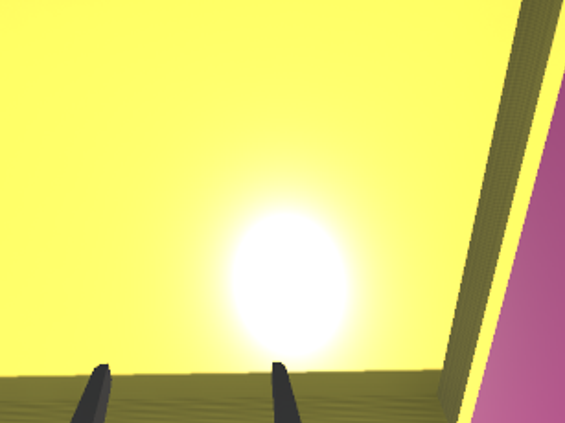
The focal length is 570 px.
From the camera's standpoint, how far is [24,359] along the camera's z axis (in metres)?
0.226

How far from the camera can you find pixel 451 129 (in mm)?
189

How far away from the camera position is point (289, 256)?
8.23 inches

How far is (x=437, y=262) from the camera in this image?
21.5 centimetres

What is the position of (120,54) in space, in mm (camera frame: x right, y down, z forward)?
(-50, -48, 167)

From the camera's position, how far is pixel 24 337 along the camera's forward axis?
0.220 meters

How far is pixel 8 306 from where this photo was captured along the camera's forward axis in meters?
0.211

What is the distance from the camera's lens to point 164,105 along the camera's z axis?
0.578ft

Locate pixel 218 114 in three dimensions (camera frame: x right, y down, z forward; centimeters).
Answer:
(-2.1, -3.1, 17.9)

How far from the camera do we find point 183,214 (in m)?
0.197
